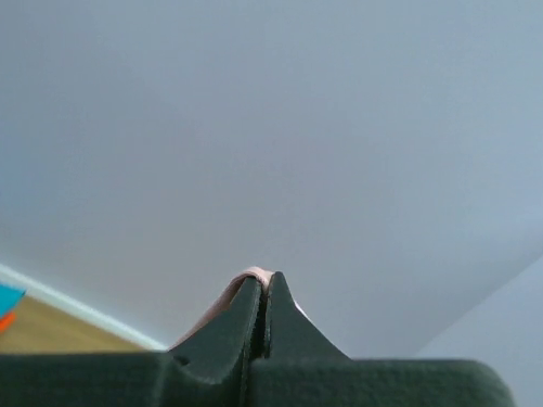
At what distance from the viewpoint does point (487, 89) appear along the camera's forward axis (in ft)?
2.396

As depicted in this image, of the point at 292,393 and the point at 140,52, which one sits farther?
the point at 140,52

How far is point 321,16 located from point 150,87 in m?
0.281

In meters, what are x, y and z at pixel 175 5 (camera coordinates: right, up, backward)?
(-0.136, 0.279, -0.619)

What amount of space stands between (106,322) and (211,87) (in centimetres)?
52.4

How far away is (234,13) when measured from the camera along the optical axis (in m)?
0.631

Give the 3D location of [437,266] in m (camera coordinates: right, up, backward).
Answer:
(0.371, -0.141, -0.930)

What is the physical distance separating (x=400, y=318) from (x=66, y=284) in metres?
0.738

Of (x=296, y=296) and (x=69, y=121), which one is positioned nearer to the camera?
(x=69, y=121)

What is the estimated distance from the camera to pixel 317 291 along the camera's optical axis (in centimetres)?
92.0

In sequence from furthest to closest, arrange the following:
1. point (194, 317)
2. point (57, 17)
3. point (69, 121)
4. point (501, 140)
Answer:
point (194, 317) → point (501, 140) → point (69, 121) → point (57, 17)

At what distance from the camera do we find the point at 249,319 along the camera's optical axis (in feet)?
0.325

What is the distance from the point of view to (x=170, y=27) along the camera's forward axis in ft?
2.074

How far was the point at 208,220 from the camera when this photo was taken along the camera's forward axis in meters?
0.796

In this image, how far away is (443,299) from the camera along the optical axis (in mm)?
984

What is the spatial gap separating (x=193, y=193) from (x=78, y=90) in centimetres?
24.2

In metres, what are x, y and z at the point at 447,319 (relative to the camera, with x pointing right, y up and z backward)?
(0.437, -0.288, -1.023)

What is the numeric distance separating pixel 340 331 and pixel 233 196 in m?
0.447

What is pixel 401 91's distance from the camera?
28.28 inches

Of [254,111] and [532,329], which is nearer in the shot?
[254,111]

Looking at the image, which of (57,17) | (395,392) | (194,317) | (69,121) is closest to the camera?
(395,392)

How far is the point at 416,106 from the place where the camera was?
73.5 cm

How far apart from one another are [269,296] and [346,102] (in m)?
0.644
